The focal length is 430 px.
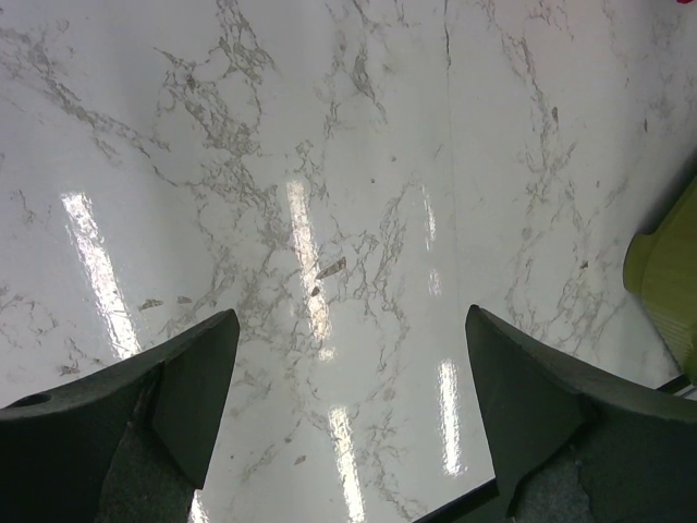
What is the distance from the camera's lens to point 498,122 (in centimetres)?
34.8

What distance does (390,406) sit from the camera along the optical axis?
1.259ft

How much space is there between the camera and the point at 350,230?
0.319m

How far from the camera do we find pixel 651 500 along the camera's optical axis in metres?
0.060

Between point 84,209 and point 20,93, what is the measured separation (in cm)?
6.5

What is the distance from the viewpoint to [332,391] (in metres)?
0.353

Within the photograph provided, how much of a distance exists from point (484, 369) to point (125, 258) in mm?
225

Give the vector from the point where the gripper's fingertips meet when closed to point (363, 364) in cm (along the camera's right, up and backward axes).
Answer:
(0.9, -6.6, -20.9)

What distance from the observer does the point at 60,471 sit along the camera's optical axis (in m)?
0.060

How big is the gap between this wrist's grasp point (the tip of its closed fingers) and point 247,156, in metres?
0.166

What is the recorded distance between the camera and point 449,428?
16.75 inches

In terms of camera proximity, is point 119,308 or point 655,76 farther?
point 655,76

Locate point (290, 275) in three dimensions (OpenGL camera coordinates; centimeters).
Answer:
(-4.6, -0.8, -30.9)

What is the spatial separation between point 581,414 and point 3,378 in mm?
307

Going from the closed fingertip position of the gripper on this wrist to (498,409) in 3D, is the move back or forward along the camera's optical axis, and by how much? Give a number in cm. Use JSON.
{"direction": "back", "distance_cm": 3.2}

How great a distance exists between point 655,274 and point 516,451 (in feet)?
1.427

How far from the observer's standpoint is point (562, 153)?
0.387 m

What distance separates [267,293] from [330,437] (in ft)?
0.483

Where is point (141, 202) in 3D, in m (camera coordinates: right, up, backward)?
(-0.129, 0.037, -0.255)

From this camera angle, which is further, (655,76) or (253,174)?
(655,76)

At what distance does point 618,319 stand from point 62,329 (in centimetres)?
54.2

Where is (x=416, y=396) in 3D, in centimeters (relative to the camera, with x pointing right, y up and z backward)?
(5.7, -12.2, -39.4)

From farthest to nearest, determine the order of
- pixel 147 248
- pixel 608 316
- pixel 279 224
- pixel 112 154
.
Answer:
pixel 608 316
pixel 279 224
pixel 147 248
pixel 112 154

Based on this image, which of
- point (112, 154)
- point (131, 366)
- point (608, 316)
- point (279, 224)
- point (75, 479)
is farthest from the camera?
point (608, 316)

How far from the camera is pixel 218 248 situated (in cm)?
28.2

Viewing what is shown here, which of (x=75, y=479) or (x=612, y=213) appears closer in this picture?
(x=75, y=479)

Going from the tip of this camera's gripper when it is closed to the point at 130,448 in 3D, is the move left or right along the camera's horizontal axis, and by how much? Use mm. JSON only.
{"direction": "left", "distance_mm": 40}
